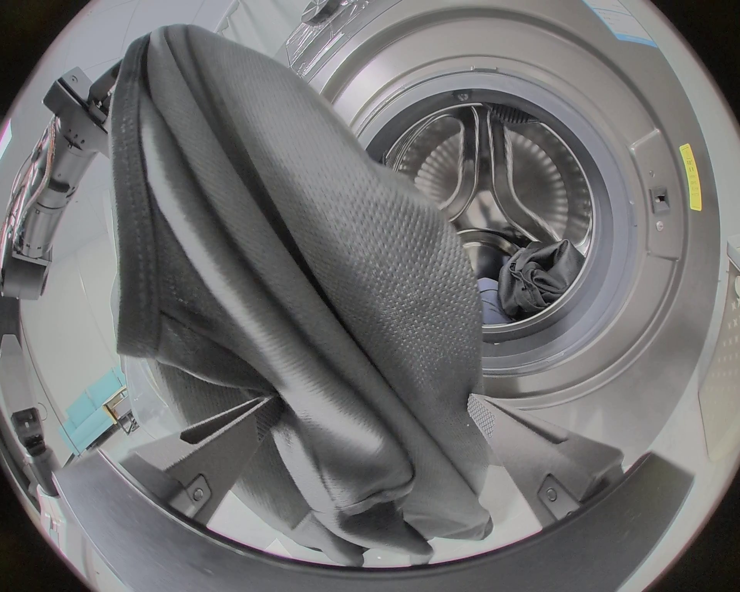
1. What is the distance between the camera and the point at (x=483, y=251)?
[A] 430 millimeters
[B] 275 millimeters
[A]
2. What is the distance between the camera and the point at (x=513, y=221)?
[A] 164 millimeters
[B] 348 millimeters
[B]
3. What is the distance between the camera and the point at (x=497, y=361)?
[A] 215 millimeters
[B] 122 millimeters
[A]
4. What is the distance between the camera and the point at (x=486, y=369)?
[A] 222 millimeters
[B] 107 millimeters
[A]
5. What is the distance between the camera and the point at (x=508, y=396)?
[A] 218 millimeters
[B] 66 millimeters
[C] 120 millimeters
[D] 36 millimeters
[A]
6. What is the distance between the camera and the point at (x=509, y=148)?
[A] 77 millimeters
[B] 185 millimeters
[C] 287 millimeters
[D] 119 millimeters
[C]
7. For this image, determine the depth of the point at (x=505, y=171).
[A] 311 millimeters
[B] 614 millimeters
[A]
